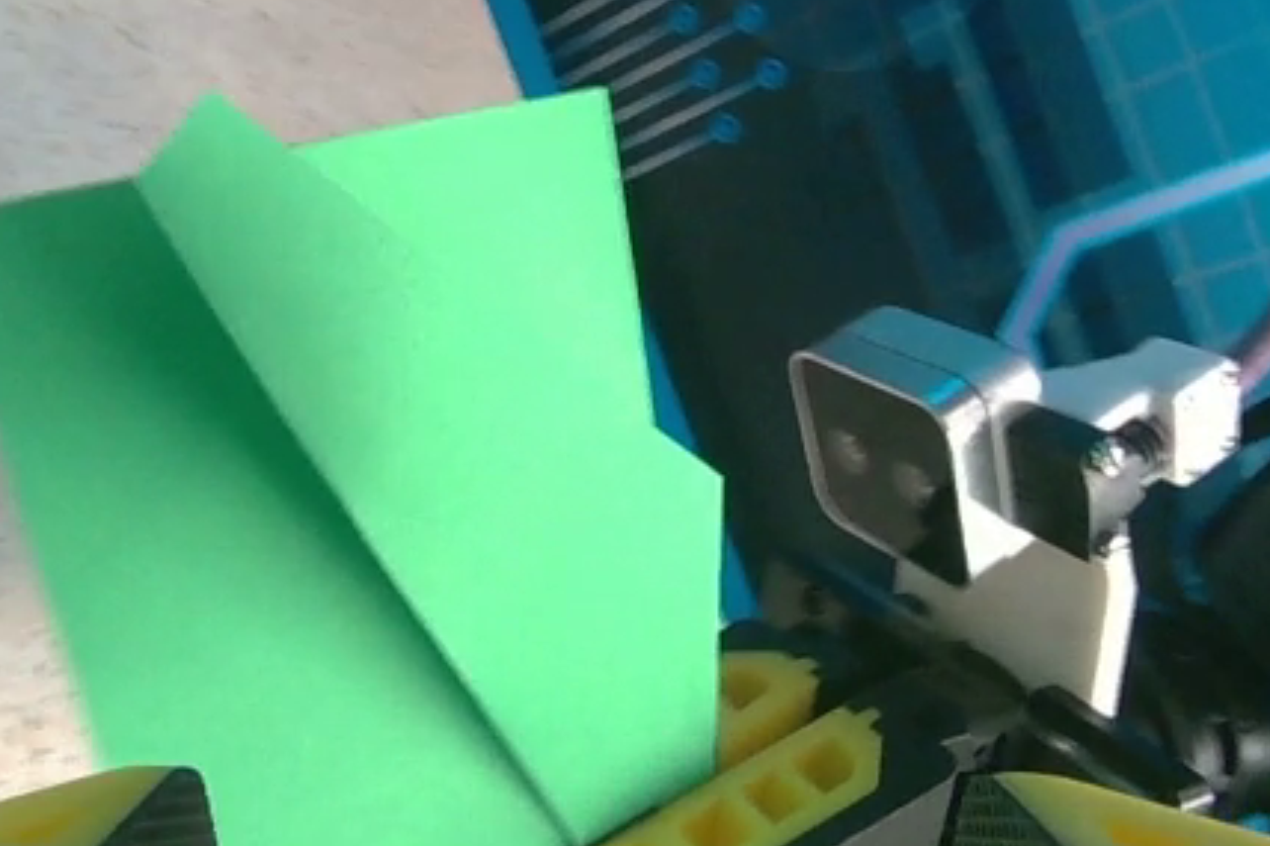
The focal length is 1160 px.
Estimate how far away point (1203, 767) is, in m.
0.234
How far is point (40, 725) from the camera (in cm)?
33.8
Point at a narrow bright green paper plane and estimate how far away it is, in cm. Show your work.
Position in the image: (372, 535)
Endpoints: (76, 669), (716, 481)
Size in pixels = √((716 - 76)² + (669 - 481)²) = 667 px
Actual size ≈ 9.3 cm
Depth = focal length · actual size / size in pixels = 1160 · 9.3 / 667 = 16.2 cm
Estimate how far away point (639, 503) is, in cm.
16.9
